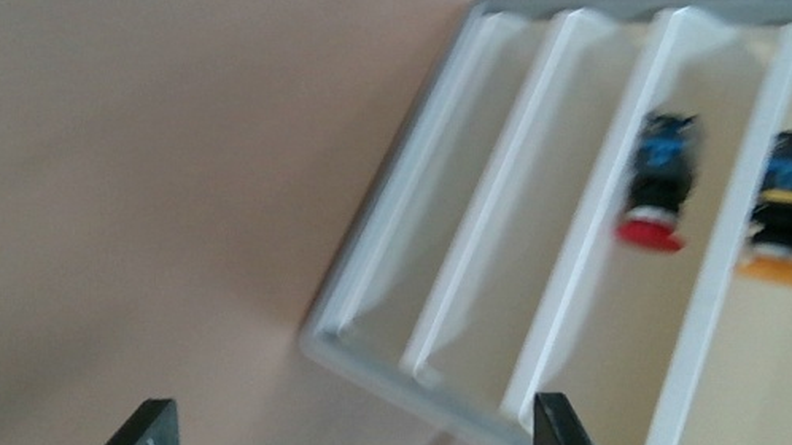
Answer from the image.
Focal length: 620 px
- hand move to the drawer fronts: Right 8.4 cm, then up 2.8 cm, then forward 21.8 cm
- the red-capped button from fingertips, gripper axes: Right 15.7 cm, then up 4.0 cm, then forward 18.9 cm
